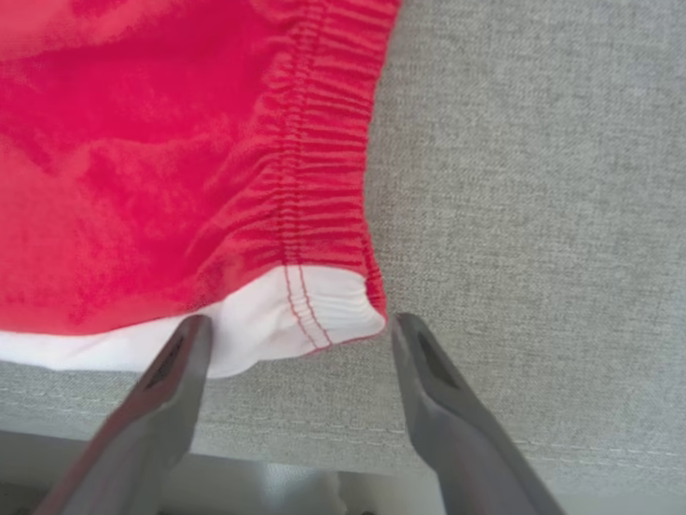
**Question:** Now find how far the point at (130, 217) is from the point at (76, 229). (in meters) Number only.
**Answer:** 0.015

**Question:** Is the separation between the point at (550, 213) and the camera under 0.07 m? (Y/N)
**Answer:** N

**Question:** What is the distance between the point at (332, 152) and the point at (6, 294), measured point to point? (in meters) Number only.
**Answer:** 0.097

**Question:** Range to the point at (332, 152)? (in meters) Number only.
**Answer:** 0.113

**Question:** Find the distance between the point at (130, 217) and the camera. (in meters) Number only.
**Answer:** 0.117

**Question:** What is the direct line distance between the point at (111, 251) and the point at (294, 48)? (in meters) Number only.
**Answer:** 0.070

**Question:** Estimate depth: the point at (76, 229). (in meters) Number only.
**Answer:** 0.117

